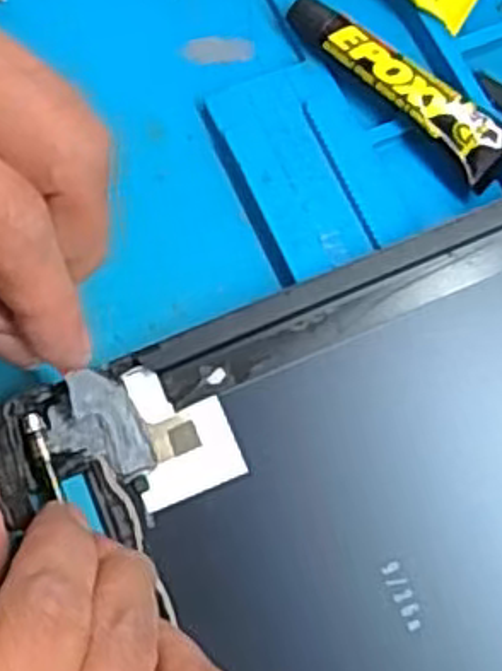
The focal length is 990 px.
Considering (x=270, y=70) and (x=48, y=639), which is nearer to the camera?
(x=48, y=639)

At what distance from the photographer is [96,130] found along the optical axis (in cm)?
23.5

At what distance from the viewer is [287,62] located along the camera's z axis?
331 millimetres

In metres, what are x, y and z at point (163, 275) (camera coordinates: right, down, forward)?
(-0.028, -0.019, 0.312)

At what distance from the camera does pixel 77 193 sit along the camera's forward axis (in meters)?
0.24

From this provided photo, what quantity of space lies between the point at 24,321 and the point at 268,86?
0.13 meters

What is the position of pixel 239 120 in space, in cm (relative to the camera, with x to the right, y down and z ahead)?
(-0.4, -7.1, 32.1)

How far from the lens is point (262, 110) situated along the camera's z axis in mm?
323

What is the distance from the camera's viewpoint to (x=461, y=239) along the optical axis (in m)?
0.31

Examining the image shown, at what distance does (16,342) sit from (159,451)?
56mm

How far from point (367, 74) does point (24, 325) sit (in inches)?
5.80

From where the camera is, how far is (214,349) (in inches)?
11.72

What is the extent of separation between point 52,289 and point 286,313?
85mm

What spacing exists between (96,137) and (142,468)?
0.10m

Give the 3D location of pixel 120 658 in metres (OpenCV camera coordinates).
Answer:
(-0.029, 0.069, 0.226)

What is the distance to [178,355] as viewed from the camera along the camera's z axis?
0.973 feet

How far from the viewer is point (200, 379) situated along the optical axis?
297mm

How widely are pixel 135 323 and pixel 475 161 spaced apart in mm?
120

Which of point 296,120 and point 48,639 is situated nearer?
point 48,639

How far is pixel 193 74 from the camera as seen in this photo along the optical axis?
12.95 inches
